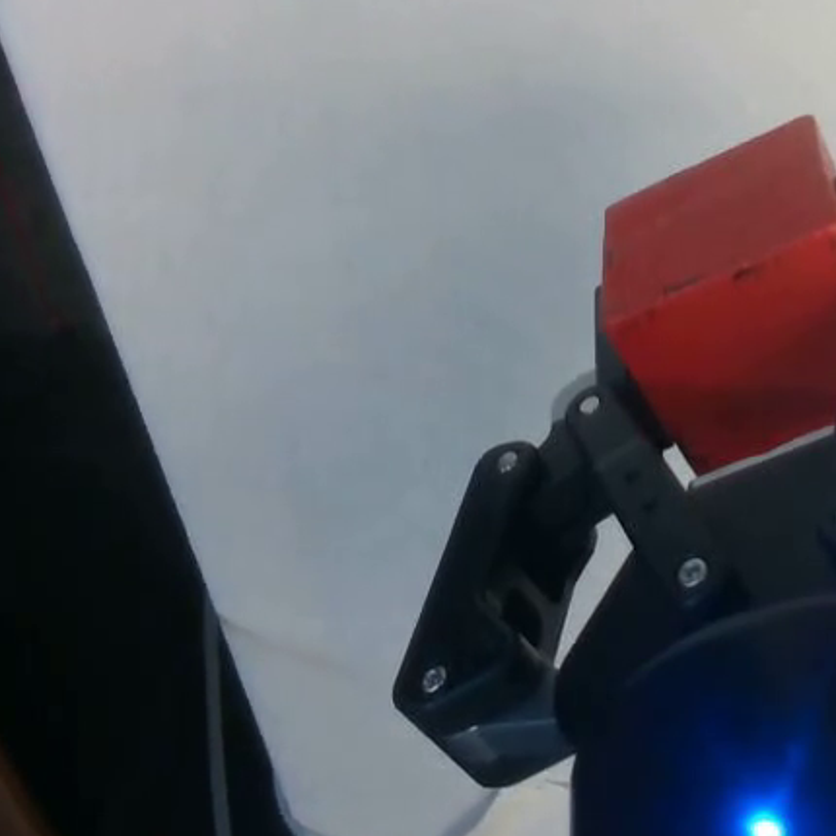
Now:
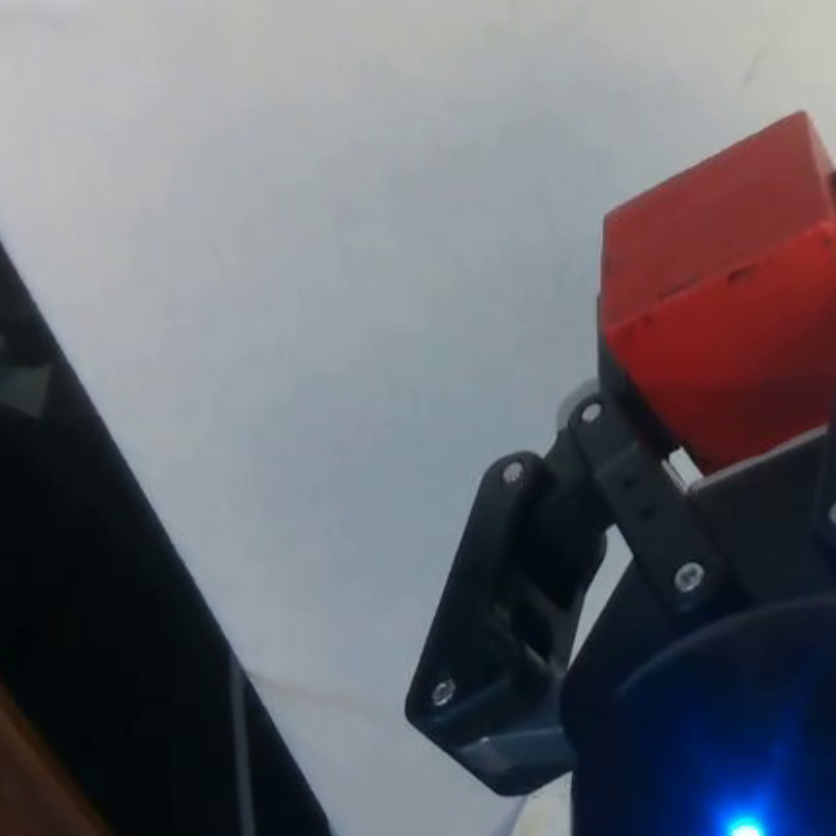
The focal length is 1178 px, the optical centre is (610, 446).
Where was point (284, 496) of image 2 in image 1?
[303, 425]
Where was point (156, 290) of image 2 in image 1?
[199, 170]
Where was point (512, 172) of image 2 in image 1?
[645, 77]
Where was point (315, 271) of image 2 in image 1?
[393, 168]
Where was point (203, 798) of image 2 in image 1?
[109, 750]
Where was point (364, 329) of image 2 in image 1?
[435, 243]
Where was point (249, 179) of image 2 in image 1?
[337, 50]
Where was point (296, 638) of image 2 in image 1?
[284, 586]
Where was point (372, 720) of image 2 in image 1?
[351, 683]
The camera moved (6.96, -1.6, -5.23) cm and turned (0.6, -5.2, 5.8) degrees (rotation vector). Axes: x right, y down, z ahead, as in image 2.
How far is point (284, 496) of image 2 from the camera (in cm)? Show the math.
In image 1: (303, 425)
Lens distortion: small
Without the rotation = (303, 425) rotated by (-0.6, 5.2, -5.8) degrees = (415, 463)
Disparity in x = 415 - 284 = 131 px
Pixels from centre = 415 - 610 = -195 px
Depth = (focal length * move right - pixels from centre * move ahead) / disparity = (1178 * 6.96 - (-195) * (-5.23)) / 131 = (8198.88 - 1019.85) / 131 = 7179.03 / 131 = 54.8 cm
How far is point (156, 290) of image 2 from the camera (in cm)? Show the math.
In image 1: (199, 170)
Lens distortion: small
Without the rotation = (199, 170) rotated by (-0.6, 5.2, -5.8) degrees = (292, 227)
Disparity in x = 292 - 156 = 136 px
Pixels from centre = 292 - 610 = -318 px
Depth = (focal length * move right - pixels from centre * move ahead) / disparity = (1178 * 6.96 - (-318) * (-5.23)) / 136 = (8198.88 - 1663.14) / 136 = 6535.74 / 136 = 48.1 cm
